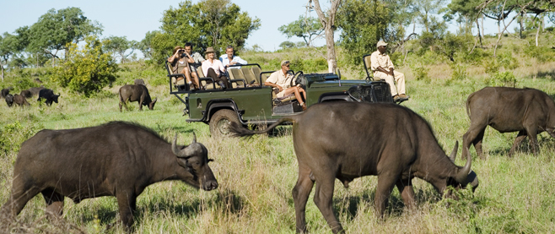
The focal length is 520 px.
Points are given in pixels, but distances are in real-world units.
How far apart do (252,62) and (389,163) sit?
4161 centimetres

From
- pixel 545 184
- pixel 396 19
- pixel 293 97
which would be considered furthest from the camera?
pixel 396 19

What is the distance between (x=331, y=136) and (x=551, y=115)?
228 inches

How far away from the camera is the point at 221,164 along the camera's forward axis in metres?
7.90

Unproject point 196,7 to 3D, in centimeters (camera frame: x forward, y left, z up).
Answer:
(4601, 727, 979)

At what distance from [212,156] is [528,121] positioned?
18.6 ft

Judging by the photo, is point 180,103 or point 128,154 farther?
point 180,103

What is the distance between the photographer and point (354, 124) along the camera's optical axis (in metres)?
5.63

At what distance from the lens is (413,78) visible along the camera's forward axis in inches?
1045

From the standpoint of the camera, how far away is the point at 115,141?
19.4ft

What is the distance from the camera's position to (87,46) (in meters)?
27.0

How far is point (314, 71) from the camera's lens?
3527 cm

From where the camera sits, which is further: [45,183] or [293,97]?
[293,97]

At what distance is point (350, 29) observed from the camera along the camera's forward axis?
22.2 metres

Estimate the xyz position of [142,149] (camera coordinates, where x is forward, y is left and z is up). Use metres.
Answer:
(6.00, 1.58, -0.38)

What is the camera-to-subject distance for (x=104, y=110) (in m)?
20.8

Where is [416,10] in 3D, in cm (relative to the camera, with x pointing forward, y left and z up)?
(7258, -1950, 1494)

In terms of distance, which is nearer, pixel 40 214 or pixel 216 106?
pixel 40 214

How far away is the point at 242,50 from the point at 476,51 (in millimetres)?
31585

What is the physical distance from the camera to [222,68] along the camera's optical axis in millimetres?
13148

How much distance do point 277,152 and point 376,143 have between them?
4236mm

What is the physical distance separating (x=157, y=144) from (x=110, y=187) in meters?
0.72

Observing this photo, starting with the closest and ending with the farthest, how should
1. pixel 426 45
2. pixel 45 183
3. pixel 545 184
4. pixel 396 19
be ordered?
pixel 45 183 → pixel 545 184 → pixel 426 45 → pixel 396 19
